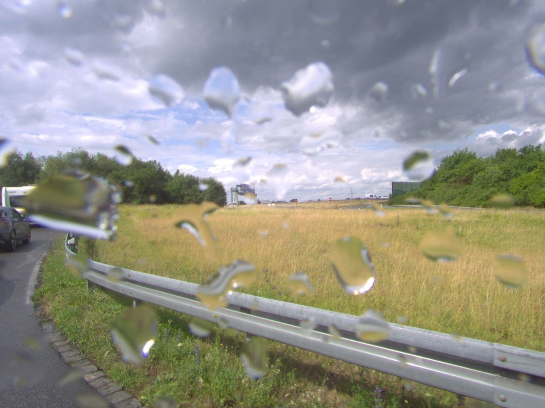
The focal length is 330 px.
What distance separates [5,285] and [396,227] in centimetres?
2048

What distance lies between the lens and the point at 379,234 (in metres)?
18.9

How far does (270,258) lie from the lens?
32.6 ft

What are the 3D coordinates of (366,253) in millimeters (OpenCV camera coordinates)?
(3761, 1911, 13230)

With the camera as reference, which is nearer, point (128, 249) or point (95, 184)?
point (128, 249)

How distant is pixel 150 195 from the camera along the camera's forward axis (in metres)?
72.5

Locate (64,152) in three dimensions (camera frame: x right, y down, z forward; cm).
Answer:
(-4319, -1033, 7116)

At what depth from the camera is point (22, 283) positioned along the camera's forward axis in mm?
7079

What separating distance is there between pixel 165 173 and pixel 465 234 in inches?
2680

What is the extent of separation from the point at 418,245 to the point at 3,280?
15826 millimetres

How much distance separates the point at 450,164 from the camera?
66417mm

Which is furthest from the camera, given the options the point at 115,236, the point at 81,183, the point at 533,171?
the point at 81,183

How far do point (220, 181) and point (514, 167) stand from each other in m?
58.2

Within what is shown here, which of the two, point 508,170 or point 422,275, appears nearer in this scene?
point 422,275

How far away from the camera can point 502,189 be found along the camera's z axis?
1982 inches

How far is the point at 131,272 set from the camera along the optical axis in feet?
22.7

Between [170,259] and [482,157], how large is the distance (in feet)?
221

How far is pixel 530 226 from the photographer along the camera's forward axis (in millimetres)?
22854

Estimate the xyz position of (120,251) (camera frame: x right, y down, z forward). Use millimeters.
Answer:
(-5170, 1577, 11554)

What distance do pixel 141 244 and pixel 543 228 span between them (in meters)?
24.7

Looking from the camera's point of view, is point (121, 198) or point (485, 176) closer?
point (485, 176)

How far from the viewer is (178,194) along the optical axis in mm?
74906

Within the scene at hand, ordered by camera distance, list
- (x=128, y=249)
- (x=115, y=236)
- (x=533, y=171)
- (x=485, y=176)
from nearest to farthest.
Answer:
(x=128, y=249) → (x=115, y=236) → (x=533, y=171) → (x=485, y=176)
